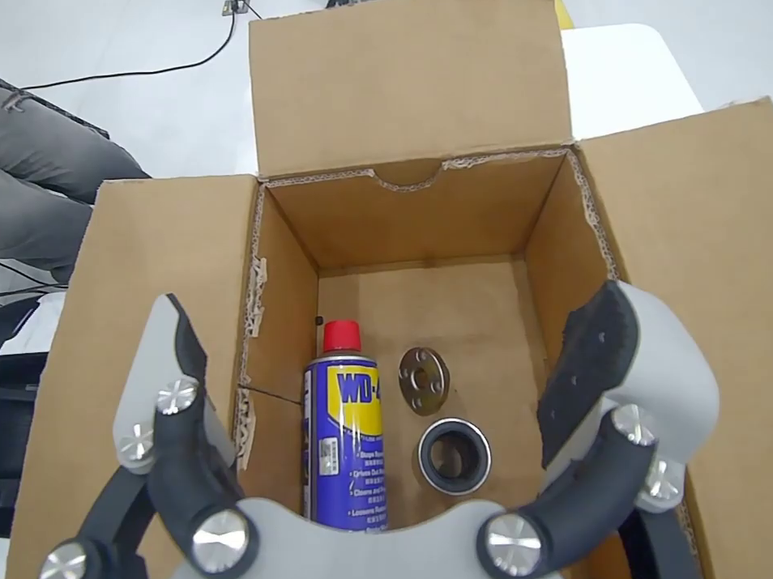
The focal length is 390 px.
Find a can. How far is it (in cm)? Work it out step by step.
Pixel: (345, 483)
Opposite edges: (303, 427), (381, 426)
Size in the image = √((381 − 303)² + (427 − 426)²) = 78 px
Real size ≈ 6.1 cm
Depth = focal length × real size ÷ size in the image = 390 × 6.1 ÷ 78 = 30.5 cm
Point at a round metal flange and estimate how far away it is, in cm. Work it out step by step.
Pixel: (424, 379)
Opposite edges: (424, 347), (424, 415)
Size in the image = 415 − 347 = 68 px
Real size ≈ 5.9 cm
Depth = focal length × real size ÷ size in the image = 390 × 5.9 ÷ 68 = 33.8 cm
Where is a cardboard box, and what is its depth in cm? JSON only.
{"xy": [435, 219], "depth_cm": 33.9}
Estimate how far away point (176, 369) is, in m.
0.091
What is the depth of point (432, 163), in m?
0.279
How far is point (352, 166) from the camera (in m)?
0.281
